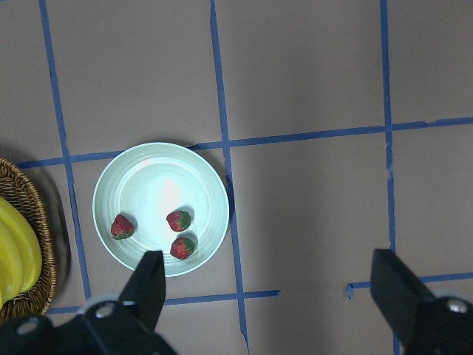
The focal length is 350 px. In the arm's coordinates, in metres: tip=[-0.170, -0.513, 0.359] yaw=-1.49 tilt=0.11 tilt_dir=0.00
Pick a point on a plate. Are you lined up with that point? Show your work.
Plate: pixel (157, 179)
Going straight down, the gripper lands at: (253, 179)
Error right in the image ~ -0.143 m
Error up in the image ~ 0.003 m
Image right, in the arm's axes = (cos(yaw), sin(yaw)) = (cos(-1.49), sin(-1.49)) = (0.081, -0.997)
Image up, in the arm's axes = (-sin(yaw), cos(yaw)) = (0.997, 0.081)
Move = error right * image right + error up * image up = -0.143 * (0.081, -0.997) + 0.003 * (0.997, 0.081) = (-0.009, 0.143) m
New position = tip + move = (-0.170, -0.513) + (-0.009, 0.143) = (-0.179, -0.370) m
Distance to move = sqrt((-0.009)**2 + 0.143**2) = 0.143 m
Lined up (within 0.02 m)? 0.143 >= 0.02, so no
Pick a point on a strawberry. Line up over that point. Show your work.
Strawberry: pixel (122, 229)
Going straight down, the gripper lands at: (253, 179)
Error right in the image ~ -0.190 m
Error up in the image ~ -0.066 m
Image right, in the arm's axes = (cos(yaw), sin(yaw)) = (cos(-1.49), sin(-1.49)) = (0.081, -0.997)
Image up, in the arm's axes = (-sin(yaw), cos(yaw)) = (0.997, 0.081)
Move = error right * image right + error up * image up = -0.190 * (0.081, -0.997) + (-0.066) * (0.997, 0.081) = (-0.081, 0.184) m
New position = tip + move = (-0.170, -0.513) + (-0.081, 0.184) = (-0.251, -0.329) m
Distance to move = sqrt((-0.081)**2 + 0.184**2) = 0.201 m
Lined up before the move (within 0.02 m)? 0.201 >= 0.02, so no
